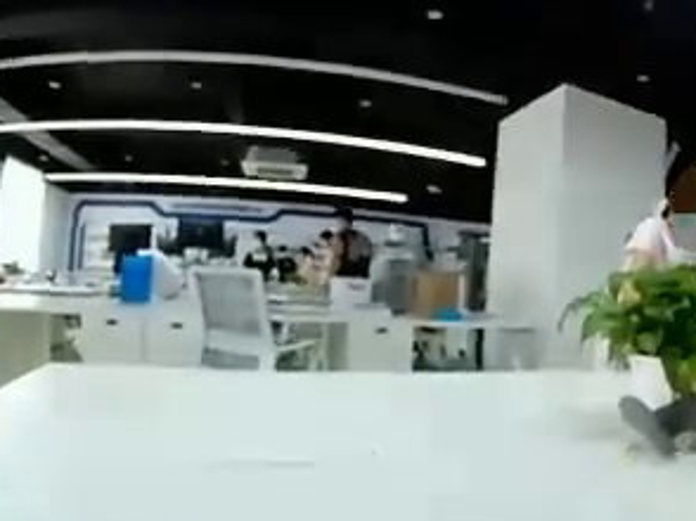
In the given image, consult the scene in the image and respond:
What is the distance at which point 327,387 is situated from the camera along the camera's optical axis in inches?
41.57

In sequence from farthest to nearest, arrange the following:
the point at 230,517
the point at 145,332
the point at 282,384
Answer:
the point at 145,332, the point at 282,384, the point at 230,517

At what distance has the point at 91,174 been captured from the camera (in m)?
5.151

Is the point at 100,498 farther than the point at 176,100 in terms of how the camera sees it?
No

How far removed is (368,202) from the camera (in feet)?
16.278

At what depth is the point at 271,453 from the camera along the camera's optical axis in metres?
0.632

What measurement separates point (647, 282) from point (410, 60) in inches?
111.02

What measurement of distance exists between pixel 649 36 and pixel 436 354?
251.6 centimetres

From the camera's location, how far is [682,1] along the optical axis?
6.277 feet

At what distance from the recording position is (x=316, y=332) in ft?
9.526

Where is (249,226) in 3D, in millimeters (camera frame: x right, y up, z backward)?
(-1013, 352, -5042)

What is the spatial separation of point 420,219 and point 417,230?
0.419 feet

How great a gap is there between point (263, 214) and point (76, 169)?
2.435 m

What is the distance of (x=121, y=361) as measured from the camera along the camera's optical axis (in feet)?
7.999

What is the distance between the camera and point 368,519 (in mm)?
446

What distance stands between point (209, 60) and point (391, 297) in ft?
7.081

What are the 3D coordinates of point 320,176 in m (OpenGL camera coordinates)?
(-0.296, 0.839, -5.024)

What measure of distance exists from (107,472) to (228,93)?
3.906 meters

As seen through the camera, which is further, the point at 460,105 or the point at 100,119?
the point at 100,119

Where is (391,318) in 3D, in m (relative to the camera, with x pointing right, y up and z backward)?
(0.248, -0.330, -2.837)

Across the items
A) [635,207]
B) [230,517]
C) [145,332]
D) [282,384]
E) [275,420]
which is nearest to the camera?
[230,517]

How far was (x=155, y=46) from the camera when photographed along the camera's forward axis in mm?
3087

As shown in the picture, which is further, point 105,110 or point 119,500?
point 105,110
